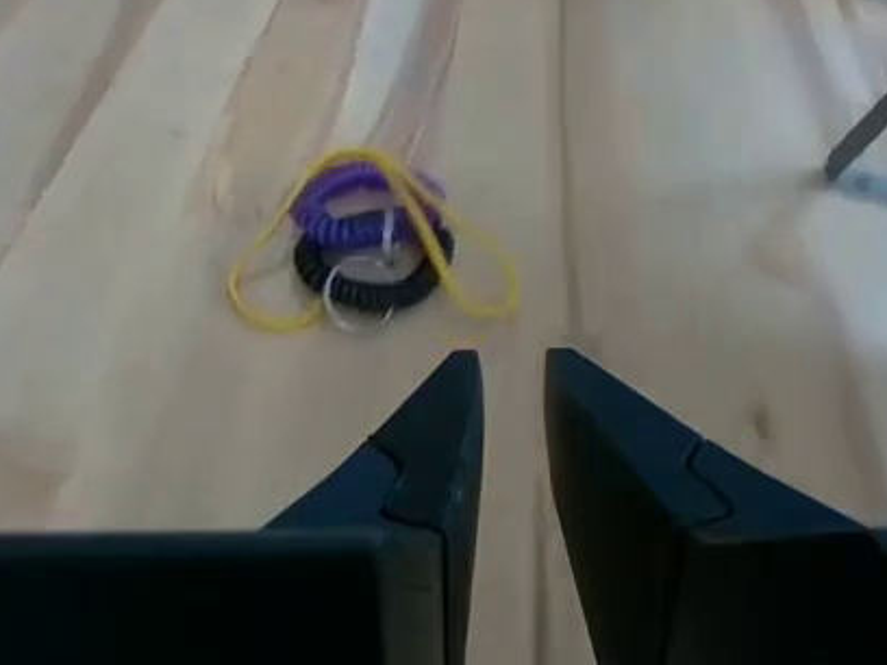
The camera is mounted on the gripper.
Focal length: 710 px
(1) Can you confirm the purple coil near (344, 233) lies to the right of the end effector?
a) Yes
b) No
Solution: b
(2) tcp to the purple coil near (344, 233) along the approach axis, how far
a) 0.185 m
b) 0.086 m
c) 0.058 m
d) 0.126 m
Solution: d
